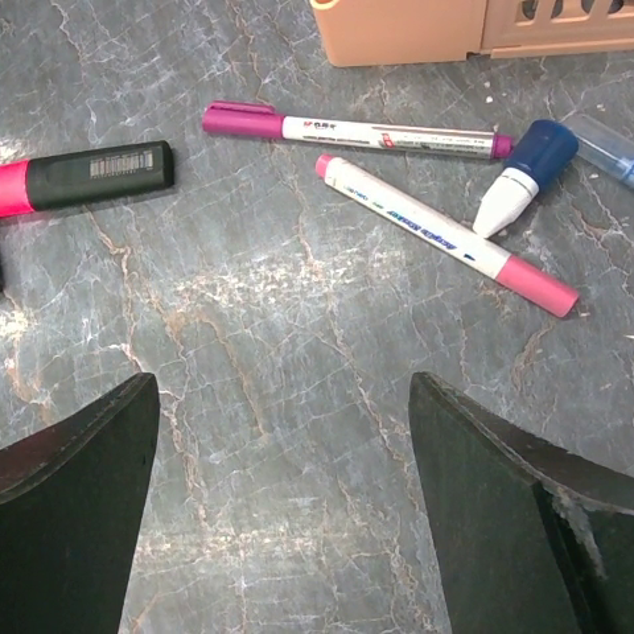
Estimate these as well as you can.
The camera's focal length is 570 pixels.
The sideways direction that takes the gripper away from the pink-ended marker located at 383,198 is left.
Since the pink-ended marker located at 383,198 won't move, the blue-capped marker located at 542,155 must go to the left in the image to meet it.
With respect to the pink-ended marker located at 383,198, the purple marker located at 251,119 is positioned to the left in the frame.
